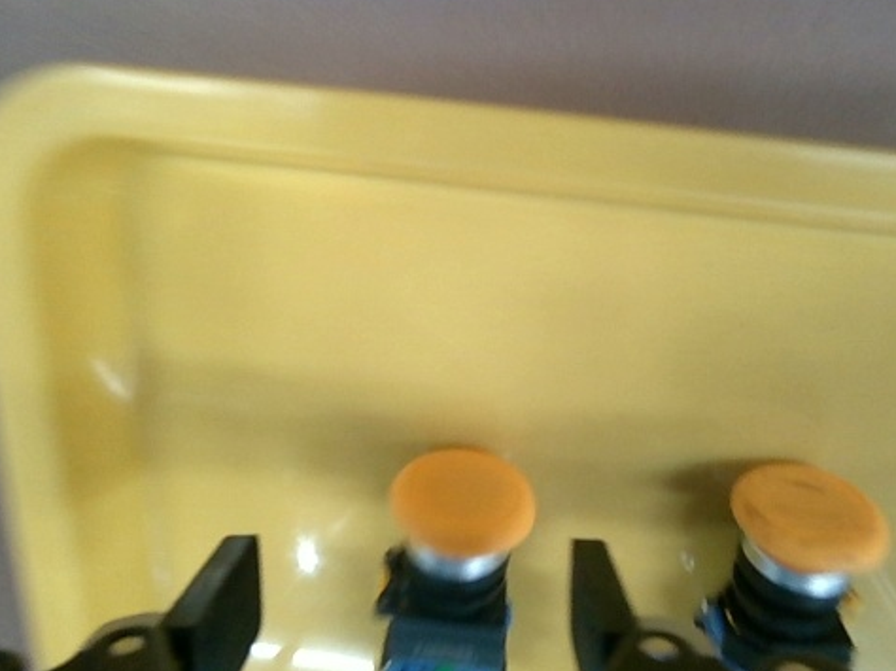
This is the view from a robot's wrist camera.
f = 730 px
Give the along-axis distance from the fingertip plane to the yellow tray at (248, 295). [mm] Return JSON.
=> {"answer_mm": 43}
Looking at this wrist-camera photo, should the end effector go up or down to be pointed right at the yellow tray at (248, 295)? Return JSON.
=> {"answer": "up"}
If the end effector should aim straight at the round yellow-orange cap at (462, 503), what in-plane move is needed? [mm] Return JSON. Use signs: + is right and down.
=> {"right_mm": 9, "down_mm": -3}
